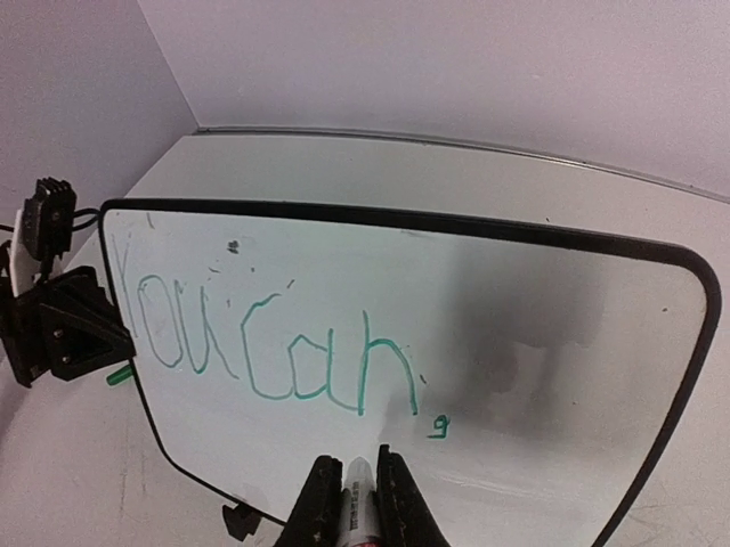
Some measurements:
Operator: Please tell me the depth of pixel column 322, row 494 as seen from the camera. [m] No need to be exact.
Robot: 0.07 m.
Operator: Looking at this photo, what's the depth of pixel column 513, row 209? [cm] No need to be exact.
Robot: 38 cm.
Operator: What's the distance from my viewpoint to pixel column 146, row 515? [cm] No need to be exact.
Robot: 26 cm.
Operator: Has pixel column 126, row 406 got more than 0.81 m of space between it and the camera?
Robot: No.
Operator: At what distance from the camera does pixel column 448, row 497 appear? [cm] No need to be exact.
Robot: 15 cm.
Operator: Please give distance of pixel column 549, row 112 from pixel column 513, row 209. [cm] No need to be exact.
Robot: 15 cm.
